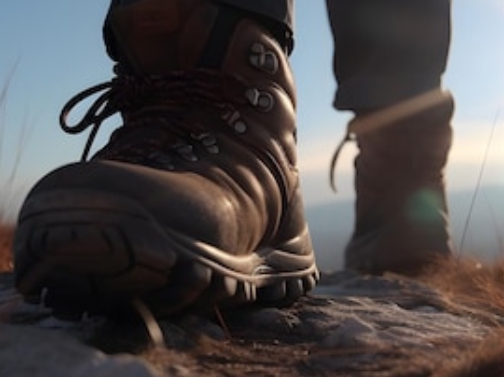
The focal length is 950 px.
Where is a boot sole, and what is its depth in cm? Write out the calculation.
Location: (140, 260)
Endpoints: (14, 245), (312, 286)
Span in the image = √((312 - 14)² + (286 - 245)²) = 301 px
True span ≈ 18.0 cm
Depth = focal length × true span / span in the image = 950 × 18.0 / 301 = 56.8 cm
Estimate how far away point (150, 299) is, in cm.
58.5
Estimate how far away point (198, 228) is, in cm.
60.9
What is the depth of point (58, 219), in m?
0.558
